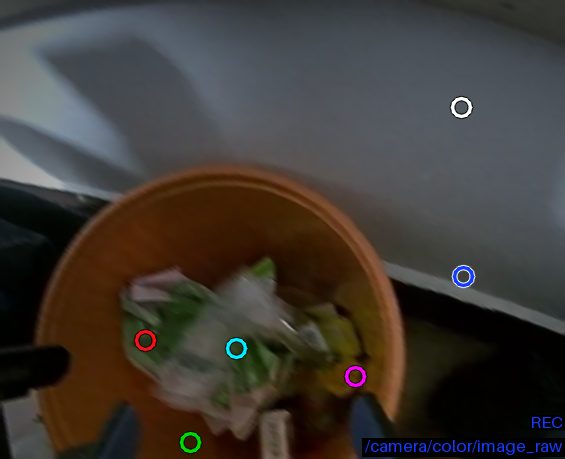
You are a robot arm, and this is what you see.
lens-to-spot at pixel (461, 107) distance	15.2cm
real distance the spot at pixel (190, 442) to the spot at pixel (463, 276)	28.3cm
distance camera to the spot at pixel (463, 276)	34.3cm
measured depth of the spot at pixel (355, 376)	37.2cm
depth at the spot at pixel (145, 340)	32.6cm
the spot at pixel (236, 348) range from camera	33.7cm
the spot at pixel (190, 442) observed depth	34.2cm
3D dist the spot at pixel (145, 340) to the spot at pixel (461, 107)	28.6cm
